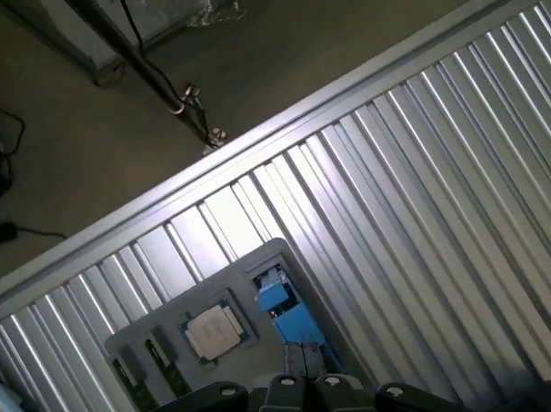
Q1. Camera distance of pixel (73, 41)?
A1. 105.7 centimetres.

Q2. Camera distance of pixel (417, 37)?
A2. 36.8 centimetres.

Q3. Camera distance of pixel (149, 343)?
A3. 31.9 centimetres.

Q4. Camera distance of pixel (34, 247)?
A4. 119.1 centimetres.

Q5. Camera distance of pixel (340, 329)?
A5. 35.0 centimetres.

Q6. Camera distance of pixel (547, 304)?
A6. 35.0 centimetres.

